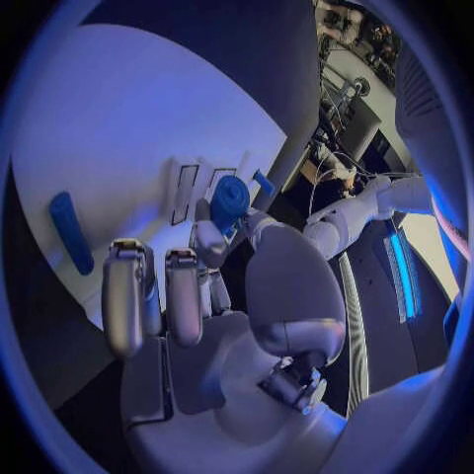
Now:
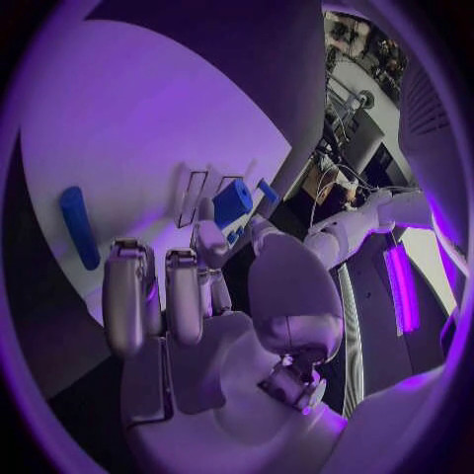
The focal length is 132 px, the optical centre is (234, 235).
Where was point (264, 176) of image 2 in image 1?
[259, 167]
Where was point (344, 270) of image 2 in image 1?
[344, 258]
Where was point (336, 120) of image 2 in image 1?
[331, 109]
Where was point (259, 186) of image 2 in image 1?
[254, 177]
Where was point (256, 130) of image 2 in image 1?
[248, 121]
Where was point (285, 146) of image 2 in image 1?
[281, 136]
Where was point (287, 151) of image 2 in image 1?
[283, 141]
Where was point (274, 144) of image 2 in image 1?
[268, 134]
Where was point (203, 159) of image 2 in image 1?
[194, 153]
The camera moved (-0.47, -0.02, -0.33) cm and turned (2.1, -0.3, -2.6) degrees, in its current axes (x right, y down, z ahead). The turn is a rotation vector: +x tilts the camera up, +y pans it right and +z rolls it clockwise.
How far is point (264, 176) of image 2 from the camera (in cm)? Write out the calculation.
Same point in image 1: (259, 167)
Lens distortion: too large to triangulate
Depth ≈ 26.2 cm
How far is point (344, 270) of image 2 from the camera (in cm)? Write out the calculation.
Same point in image 1: (344, 258)
Lens distortion: too large to triangulate
Depth ≈ 205.9 cm
